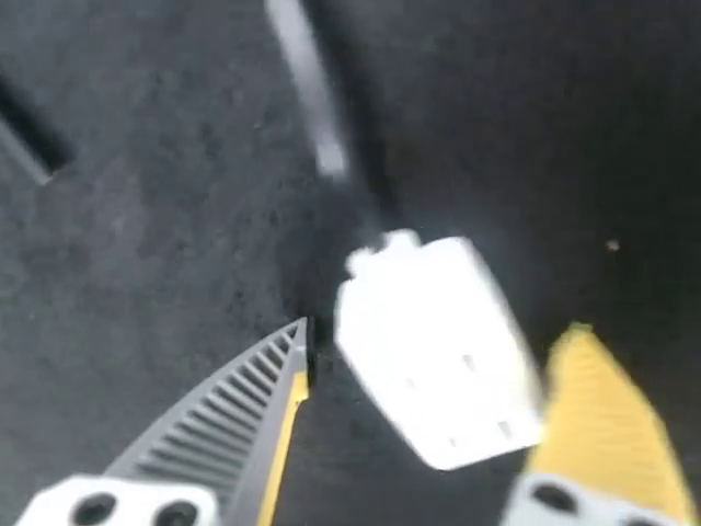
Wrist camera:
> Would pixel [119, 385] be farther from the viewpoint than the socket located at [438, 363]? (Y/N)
Y
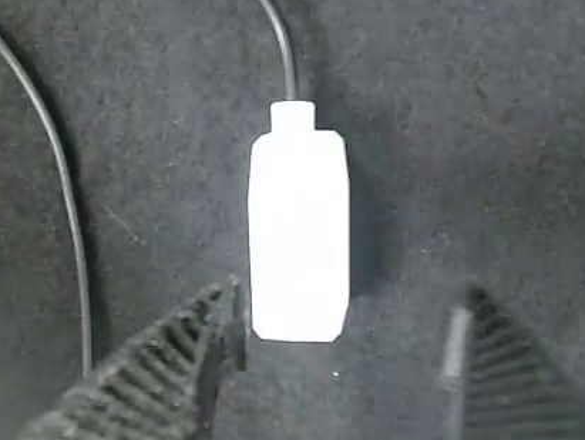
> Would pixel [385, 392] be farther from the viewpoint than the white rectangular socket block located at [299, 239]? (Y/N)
Y
